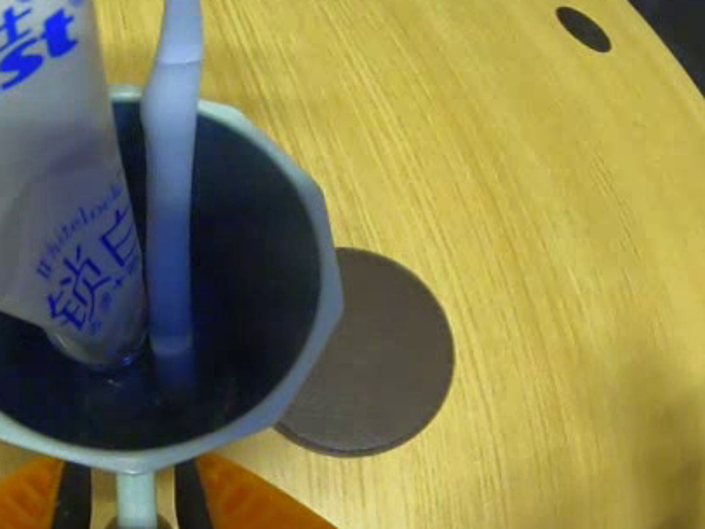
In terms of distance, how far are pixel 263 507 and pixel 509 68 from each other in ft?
1.264

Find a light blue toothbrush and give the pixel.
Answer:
(169,51)

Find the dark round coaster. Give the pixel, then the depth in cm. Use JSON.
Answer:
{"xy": [392, 364], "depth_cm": 26.1}

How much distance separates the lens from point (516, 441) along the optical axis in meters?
0.270

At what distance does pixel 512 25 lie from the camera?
42.8 centimetres

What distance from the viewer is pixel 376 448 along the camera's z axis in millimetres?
244

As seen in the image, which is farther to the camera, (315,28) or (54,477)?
(315,28)

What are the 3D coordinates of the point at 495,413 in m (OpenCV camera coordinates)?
(0.078, 0.083, 0.272)

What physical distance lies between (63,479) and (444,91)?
33.5 cm

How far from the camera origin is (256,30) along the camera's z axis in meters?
0.326

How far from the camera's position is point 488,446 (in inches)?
10.36

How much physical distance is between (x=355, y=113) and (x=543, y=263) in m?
0.149

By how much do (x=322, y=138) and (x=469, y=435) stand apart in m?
0.192

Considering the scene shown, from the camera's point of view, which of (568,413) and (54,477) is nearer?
(54,477)

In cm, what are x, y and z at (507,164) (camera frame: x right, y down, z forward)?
(10.3, -6.8, 34.4)

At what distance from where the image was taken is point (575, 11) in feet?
1.602

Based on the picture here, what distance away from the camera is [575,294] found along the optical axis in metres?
0.321

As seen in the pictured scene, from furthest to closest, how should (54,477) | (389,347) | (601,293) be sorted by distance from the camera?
(601,293) > (389,347) > (54,477)

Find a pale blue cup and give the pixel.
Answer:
[319,281]

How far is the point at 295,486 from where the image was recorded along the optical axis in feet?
0.734
